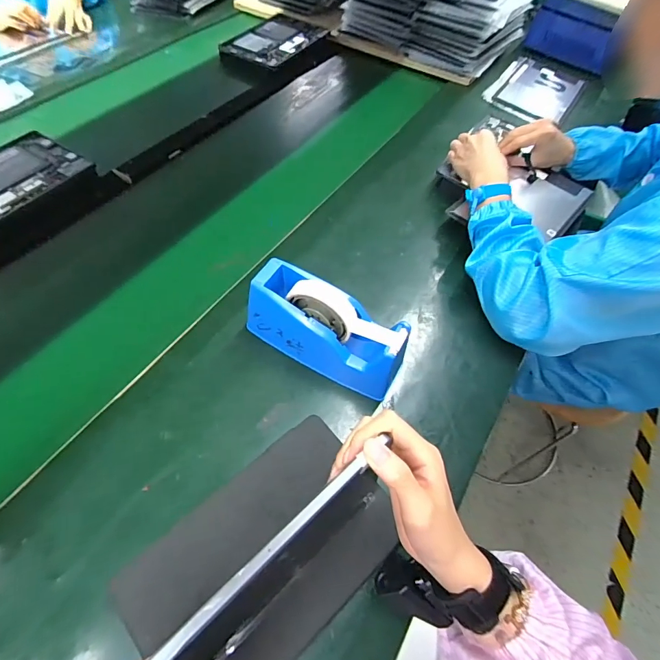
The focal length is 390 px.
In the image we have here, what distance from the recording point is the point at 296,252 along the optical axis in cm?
61.8

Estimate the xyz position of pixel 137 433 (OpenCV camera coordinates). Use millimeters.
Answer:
(-216, 116, 438)

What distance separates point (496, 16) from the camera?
87.2 cm

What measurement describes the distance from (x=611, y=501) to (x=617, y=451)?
0.145 m

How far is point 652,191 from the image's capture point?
54.8 centimetres

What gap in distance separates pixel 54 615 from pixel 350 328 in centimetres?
38.5

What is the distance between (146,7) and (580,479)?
1.880m

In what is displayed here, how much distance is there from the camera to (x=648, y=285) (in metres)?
0.460

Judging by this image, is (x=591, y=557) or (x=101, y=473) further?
(x=591, y=557)

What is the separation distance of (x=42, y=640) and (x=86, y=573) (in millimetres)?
53

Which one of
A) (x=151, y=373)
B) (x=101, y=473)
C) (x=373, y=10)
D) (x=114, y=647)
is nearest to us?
(x=114, y=647)

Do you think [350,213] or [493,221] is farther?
[350,213]

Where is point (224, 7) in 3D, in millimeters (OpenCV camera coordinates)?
(-314, -954, 1154)

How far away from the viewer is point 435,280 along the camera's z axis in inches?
24.15

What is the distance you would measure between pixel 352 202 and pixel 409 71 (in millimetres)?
588

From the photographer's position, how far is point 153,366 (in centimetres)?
49.6

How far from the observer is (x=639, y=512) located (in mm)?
1176

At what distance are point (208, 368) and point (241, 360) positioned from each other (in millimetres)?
42

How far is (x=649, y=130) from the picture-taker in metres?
0.787

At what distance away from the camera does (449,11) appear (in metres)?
0.911

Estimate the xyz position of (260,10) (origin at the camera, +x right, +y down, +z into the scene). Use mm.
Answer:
(-202, -928, 1133)

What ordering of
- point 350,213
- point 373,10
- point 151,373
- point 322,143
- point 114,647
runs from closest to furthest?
1. point 114,647
2. point 151,373
3. point 350,213
4. point 322,143
5. point 373,10

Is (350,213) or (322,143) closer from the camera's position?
(350,213)
